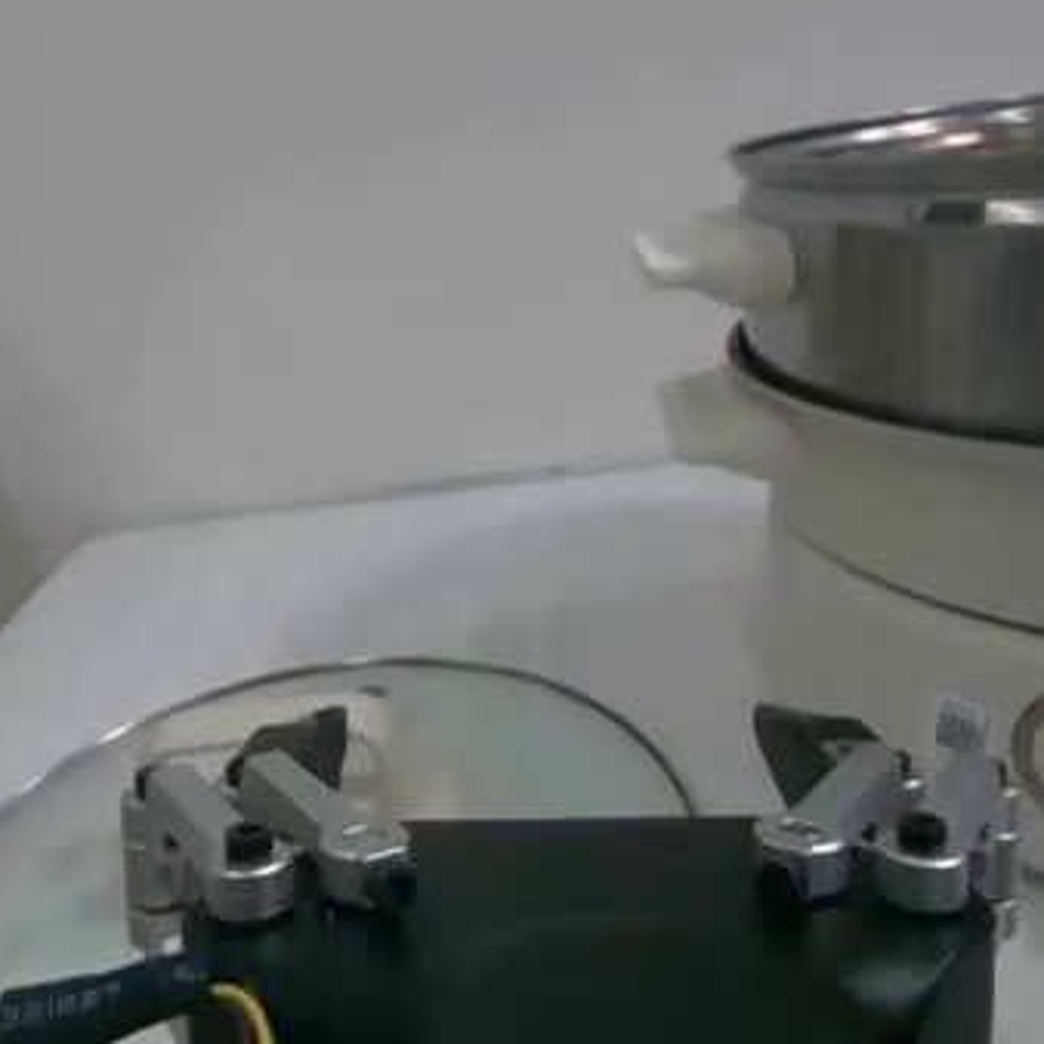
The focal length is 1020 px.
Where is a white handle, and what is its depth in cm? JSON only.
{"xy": [721, 257], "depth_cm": 32.0}
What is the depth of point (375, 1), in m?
0.60
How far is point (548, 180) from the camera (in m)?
0.63
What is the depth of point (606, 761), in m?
0.39
